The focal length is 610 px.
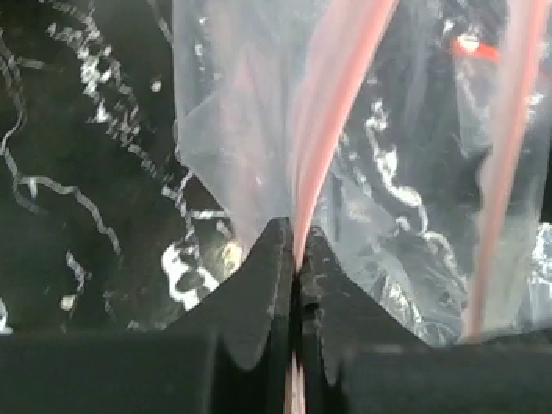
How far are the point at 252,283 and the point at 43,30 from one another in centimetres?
26.6

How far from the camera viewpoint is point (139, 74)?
340 mm

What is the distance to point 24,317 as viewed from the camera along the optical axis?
284mm

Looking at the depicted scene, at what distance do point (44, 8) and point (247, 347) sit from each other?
299mm

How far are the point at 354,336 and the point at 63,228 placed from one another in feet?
0.815

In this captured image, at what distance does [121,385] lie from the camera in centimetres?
3.4

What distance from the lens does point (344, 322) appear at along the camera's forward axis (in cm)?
8.6

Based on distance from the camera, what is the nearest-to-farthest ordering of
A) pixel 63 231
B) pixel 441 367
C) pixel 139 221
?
pixel 441 367 < pixel 63 231 < pixel 139 221

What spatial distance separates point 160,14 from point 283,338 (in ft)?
1.015

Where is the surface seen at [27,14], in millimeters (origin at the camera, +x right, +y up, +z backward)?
(-129, 100, -314)

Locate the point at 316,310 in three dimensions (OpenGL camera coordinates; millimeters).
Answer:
(6, -15, -91)

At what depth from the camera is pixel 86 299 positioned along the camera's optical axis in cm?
29.9

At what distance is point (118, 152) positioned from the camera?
1.061ft

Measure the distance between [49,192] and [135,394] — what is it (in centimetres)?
28.7

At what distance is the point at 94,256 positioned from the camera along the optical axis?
1.003 feet

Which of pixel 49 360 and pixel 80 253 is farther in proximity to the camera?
pixel 80 253

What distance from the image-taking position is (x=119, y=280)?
0.310 m

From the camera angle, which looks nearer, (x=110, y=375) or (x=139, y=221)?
(x=110, y=375)

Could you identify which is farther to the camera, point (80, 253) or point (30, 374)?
point (80, 253)

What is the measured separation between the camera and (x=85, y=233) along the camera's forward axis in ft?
1.004

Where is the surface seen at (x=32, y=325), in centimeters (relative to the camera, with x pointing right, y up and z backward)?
(-11.0, -5.3, -28.5)

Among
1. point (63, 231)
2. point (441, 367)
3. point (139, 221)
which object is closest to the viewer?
point (441, 367)
